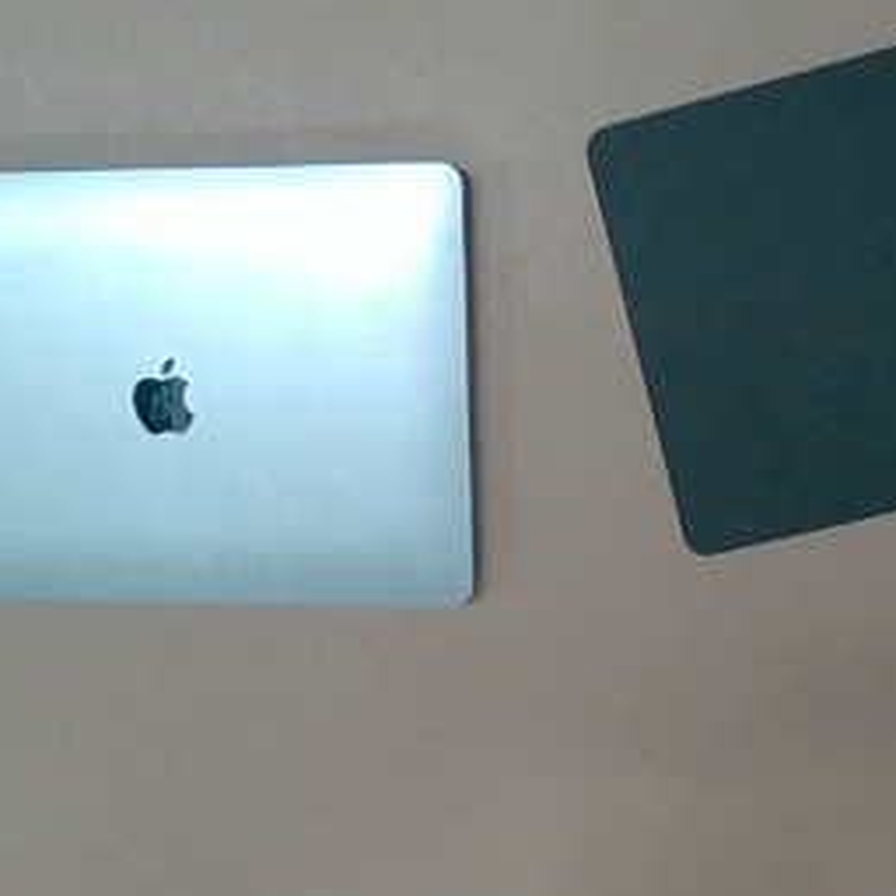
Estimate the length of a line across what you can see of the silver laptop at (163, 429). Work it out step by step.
Real size ≈ 21.0 cm
Edges: (158, 169), (167, 599)
Size in pixels = √((167 - 158)² + (599 - 169)²) = 430 px
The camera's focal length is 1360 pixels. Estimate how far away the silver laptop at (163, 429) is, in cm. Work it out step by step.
Distance from the camera = focal length × real size / size in pixels = 1360 × 21.0 / 430 = 66.4 cm
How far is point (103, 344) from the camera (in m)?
0.659
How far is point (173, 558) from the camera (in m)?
0.676
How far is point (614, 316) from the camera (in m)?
0.644
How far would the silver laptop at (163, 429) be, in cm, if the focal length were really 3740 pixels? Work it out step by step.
Distance from the camera = focal length × real size / size in pixels = 3740 × 21.0 / 430 = 182.7 cm
